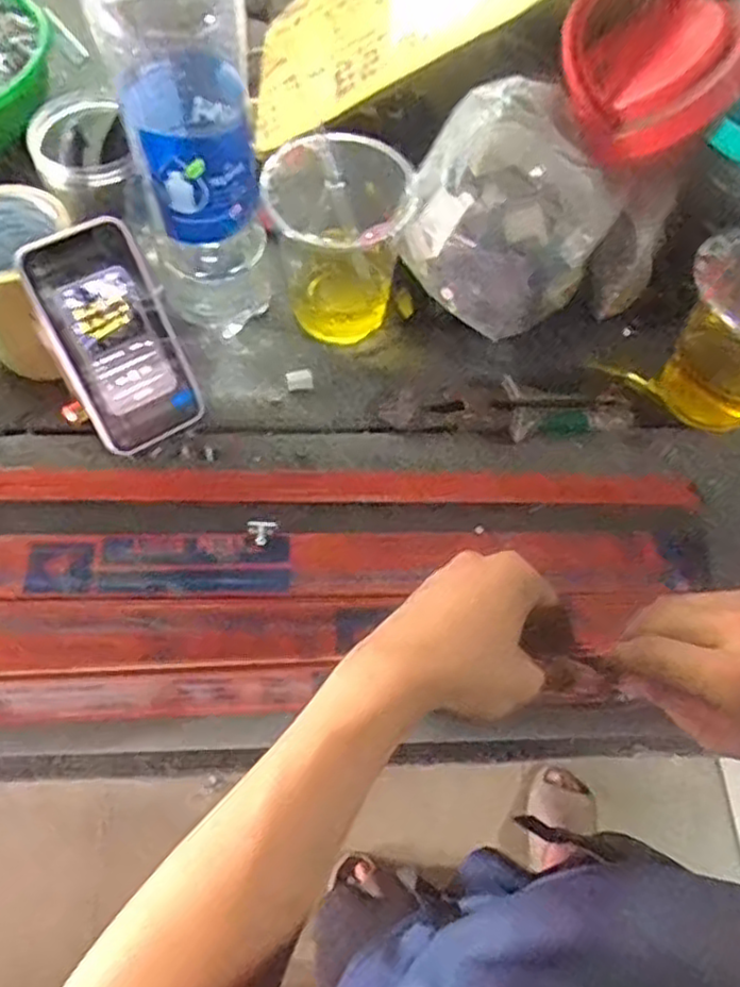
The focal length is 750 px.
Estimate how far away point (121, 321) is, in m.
0.549
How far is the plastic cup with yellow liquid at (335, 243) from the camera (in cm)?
59.4
